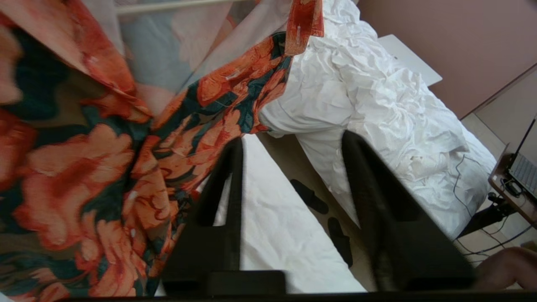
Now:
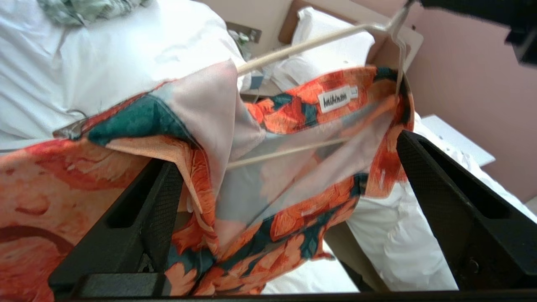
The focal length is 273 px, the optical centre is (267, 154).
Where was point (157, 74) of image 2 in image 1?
out of view
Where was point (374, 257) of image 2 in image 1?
[324, 174]
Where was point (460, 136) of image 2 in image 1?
[413, 57]
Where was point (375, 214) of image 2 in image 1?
[326, 133]
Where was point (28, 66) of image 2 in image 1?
out of view
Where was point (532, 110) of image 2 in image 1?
[481, 28]
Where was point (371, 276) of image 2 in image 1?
[322, 191]
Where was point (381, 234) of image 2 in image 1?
[331, 152]
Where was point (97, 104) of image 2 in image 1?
out of view
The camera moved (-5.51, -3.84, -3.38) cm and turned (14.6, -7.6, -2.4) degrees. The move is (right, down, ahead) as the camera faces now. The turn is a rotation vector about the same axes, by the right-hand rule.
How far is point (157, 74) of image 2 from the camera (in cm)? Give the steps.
Match in image 1: out of view, so can't triangulate
Depth by eye ≈ 80.4 cm
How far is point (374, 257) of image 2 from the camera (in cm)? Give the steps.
Match in image 1: (324, 174)
Lens distortion: small
With the camera's turn undone = (324, 174) rotated by (-14.6, 7.6, 2.4) degrees = (365, 253)
Disparity in x = 365 − 374 = -9 px, too small to triangulate
Depth by eye ≈ 115.8 cm
